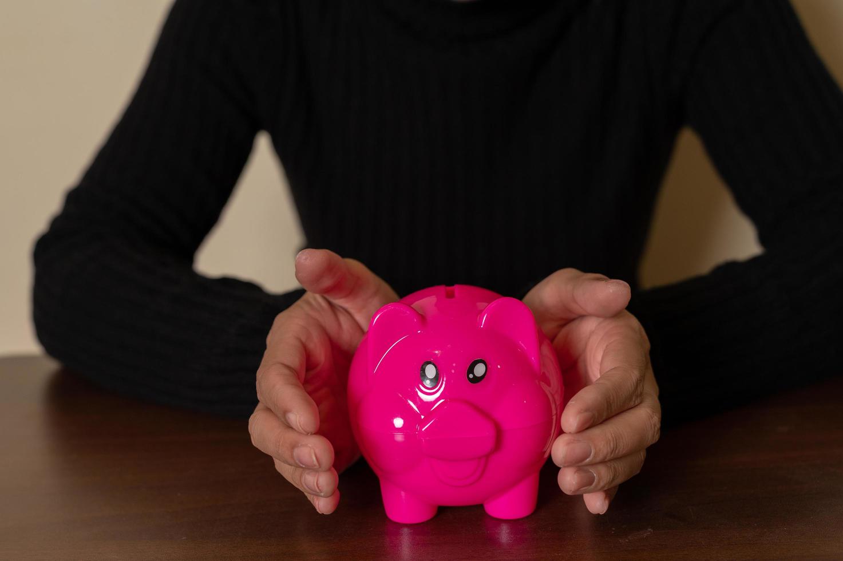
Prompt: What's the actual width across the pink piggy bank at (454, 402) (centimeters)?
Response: approximately 10.2 centimeters

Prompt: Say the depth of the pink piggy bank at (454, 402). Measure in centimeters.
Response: approximately 57.0 centimeters

